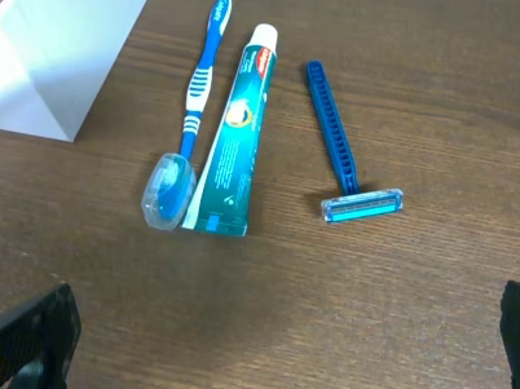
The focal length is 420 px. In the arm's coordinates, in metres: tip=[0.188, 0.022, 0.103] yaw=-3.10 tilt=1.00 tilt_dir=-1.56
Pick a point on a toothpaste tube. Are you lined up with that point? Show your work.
Toothpaste tube: pixel (219, 208)
Spot straight below the gripper: (264, 366)
Gap right in the image: about -0.027 m
Gap up in the image: about 0.072 m
Image right, in the arm's axes = (cos(yaw), sin(yaw)) = (cos(-3.10), sin(-3.10)) = (-0.999, -0.042)
Image up, in the arm's axes = (-sin(yaw), cos(yaw)) = (0.042, -0.999)
Move = gap right * image right + gap up * image up = -0.027 * (-0.999, -0.042) + 0.072 * (0.042, -0.999) = (0.030, -0.071) m
Goal = tip + move = (0.188, 0.022) + (0.030, -0.071) = (0.218, -0.049) m
Length of the move = sqrt(0.030^2 + (-0.071)^2) = 0.077 m
Lined up (within 0.02 m)? 0.077 >= 0.02, so no
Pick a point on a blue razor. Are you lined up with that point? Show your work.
Blue razor: pixel (358, 206)
Spot straight below the gripper: (264, 366)
Gap right in the image: about 0.046 m
Gap up in the image: about 0.074 m
Image right, in the arm's axes = (cos(yaw), sin(yaw)) = (cos(-3.10), sin(-3.10)) = (-0.999, -0.042)
Image up, in the arm's axes = (-sin(yaw), cos(yaw)) = (0.042, -0.999)
Move = gap right * image right + gap up * image up = 0.046 * (-0.999, -0.042) + 0.074 * (0.042, -0.999) = (-0.043, -0.076) m
Goal = tip + move = (0.188, 0.022) + (-0.043, -0.076) = (0.145, -0.054) m
Length of the move = sqrt((-0.043)^2 + (-0.076)^2) = 0.087 m
Lined up (within 0.02 m)? 0.087 >= 0.02, so no
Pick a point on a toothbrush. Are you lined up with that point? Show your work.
Toothbrush: pixel (170, 189)
Spot straight below the gripper: (264, 366)
Gap right in the image: about -0.051 m
Gap up in the image: about 0.077 m
Image right, in the arm's axes = (cos(yaw), sin(yaw)) = (cos(-3.10), sin(-3.10)) = (-0.999, -0.042)
Image up, in the arm's axes = (-sin(yaw), cos(yaw)) = (0.042, -0.999)
Move = gap right * image right + gap up * image up = -0.051 * (-0.999, -0.042) + 0.077 * (0.042, -0.999) = (0.054, -0.075) m
Goal = tip + move = (0.188, 0.022) + (0.054, -0.075) = (0.242, -0.053) m
Length of the move = sqrt(0.054^2 + (-0.075)^2) = 0.092 m
Lined up (within 0.02 m)? 0.092 >= 0.02, so no
